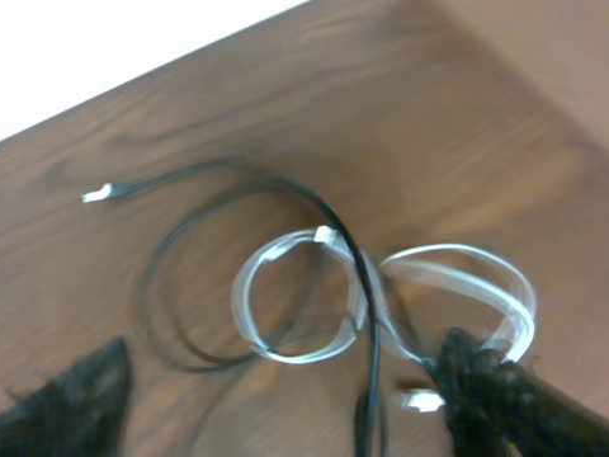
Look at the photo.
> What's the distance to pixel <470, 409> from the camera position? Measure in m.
I'd say 0.085 meters.
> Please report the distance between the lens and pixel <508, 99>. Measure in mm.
That's 430 millimeters.
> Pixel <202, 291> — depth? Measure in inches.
I'd say 13.7 inches.
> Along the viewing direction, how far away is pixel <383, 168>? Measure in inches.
It's roughly 15.7 inches from the lens.
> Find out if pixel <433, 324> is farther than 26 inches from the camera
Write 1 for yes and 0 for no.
0
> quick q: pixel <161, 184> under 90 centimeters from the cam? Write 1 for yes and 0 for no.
1
